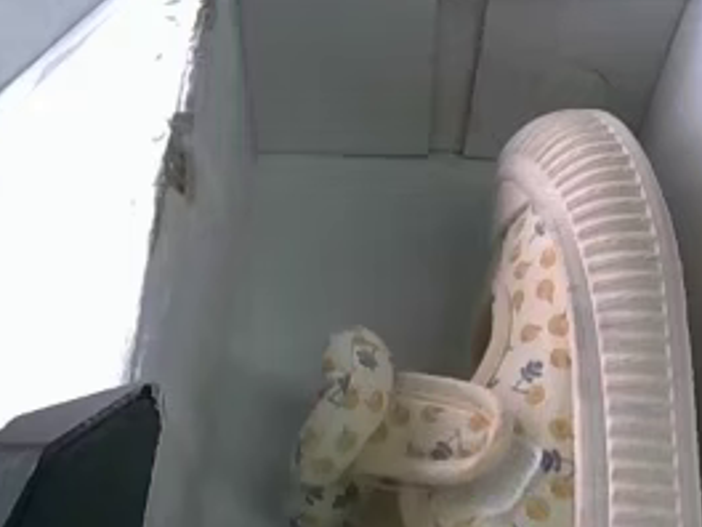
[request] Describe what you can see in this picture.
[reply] A cream shoe with a yellow and dark leaf-like print, a strap and a ribbed pale sole sits inside a grey-white box, with a dark gripper part at the lower left.
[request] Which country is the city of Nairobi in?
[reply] Nairobi is in Kenya.
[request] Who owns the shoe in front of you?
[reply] Can't tell from the photo.
[request] Camera-to-spot at x=389, y=6 range in millimeters? Number only.
[reply] 247
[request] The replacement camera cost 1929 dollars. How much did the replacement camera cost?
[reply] It cost 1929 dollars.
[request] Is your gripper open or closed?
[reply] I can't tell, because only one dark part of it is in view.
[request] I'm checking: the shoebox located at x=456, y=395 further than 80 millimeters from the camera? Write 1 for yes and 0 for no.
[reply] 1
